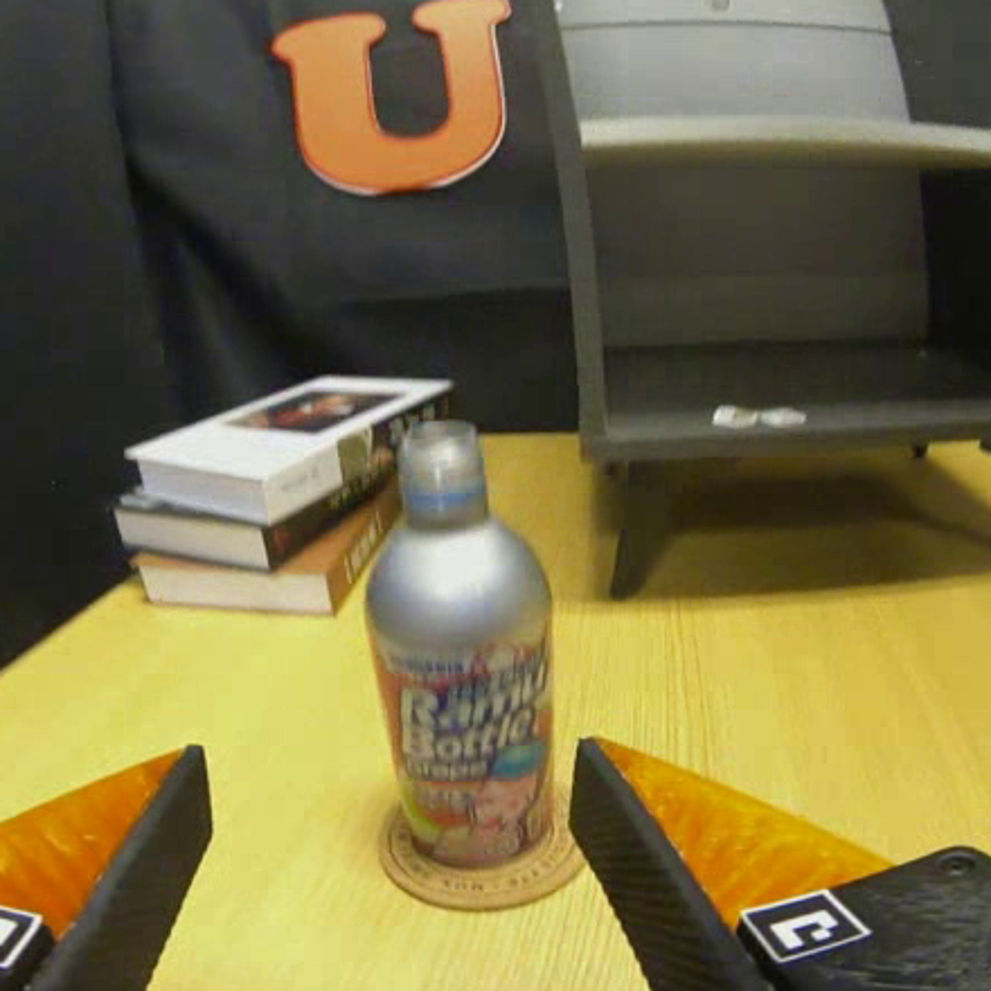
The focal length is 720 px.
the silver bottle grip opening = 5.8 cm
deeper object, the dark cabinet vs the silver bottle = The dark cabinet
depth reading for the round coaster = 24.3 cm
